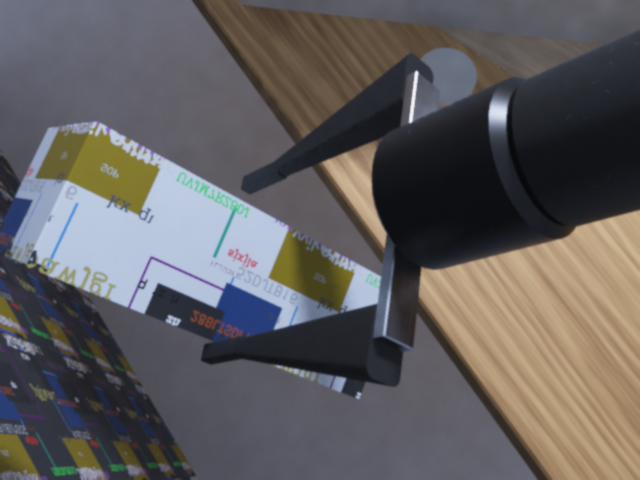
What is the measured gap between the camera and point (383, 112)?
1.044ft

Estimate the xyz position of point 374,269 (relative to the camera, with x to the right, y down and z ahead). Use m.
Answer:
(0.095, 0.051, 1.283)

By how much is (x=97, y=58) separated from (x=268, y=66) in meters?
0.952

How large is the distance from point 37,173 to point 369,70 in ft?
0.923

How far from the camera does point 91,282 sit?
31.6 cm

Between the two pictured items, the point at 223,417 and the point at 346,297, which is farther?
the point at 223,417

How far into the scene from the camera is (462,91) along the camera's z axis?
522 mm

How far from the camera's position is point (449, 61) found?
1.733 feet

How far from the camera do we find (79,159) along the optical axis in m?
0.308

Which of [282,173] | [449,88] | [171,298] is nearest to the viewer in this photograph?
[171,298]

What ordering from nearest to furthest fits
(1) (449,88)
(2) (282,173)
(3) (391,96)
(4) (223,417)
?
(3) (391,96)
(2) (282,173)
(1) (449,88)
(4) (223,417)

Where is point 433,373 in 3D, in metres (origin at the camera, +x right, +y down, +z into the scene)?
(0.190, 0.223, 1.233)

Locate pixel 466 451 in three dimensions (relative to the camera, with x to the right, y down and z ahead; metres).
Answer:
(0.238, 0.344, 1.198)

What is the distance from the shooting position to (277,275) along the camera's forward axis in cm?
37.1

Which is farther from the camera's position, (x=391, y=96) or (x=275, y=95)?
(x=275, y=95)

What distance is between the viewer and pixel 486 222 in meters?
0.242

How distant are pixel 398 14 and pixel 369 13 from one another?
0.022 metres

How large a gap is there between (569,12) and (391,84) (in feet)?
0.881

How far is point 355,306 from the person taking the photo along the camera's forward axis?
40.2cm

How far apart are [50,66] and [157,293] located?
1196 millimetres

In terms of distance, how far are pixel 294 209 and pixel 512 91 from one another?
1.077 m

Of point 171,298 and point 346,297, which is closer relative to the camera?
point 171,298

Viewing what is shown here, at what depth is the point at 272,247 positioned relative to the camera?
1.206 ft
